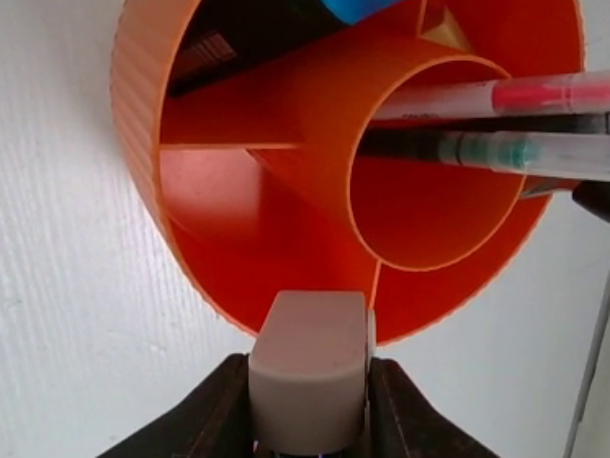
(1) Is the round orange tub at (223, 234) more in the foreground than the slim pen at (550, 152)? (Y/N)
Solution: N
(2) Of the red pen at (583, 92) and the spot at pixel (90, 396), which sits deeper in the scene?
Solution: The spot at pixel (90, 396)
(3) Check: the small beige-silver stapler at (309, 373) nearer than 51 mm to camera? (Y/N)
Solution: N
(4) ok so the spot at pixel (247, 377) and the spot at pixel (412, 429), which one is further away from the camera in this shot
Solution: The spot at pixel (247, 377)
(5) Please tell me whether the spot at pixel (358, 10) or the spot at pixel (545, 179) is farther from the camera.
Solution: The spot at pixel (545, 179)
